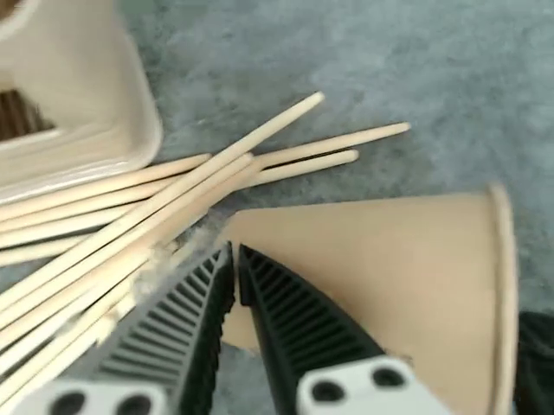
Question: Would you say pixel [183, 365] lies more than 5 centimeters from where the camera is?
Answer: Yes

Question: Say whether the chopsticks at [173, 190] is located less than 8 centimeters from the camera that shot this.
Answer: No

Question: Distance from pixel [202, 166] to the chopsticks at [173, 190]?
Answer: Approximately 1.4 centimeters

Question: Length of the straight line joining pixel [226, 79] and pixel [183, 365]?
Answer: Approximately 11.0 centimeters

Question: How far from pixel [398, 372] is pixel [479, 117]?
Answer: Approximately 12.9 centimeters

